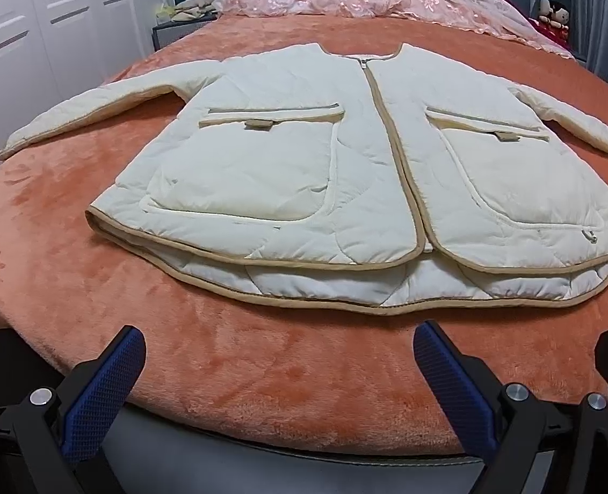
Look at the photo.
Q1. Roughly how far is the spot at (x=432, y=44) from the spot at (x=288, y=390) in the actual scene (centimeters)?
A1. 94.9cm

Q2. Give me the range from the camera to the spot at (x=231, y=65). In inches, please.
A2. 20.2in

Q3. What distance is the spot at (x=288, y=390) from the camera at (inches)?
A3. 7.4in

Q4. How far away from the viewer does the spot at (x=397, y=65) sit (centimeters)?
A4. 52.2cm

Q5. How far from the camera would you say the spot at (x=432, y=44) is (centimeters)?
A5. 75.8cm

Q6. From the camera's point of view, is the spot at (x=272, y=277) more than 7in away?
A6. yes

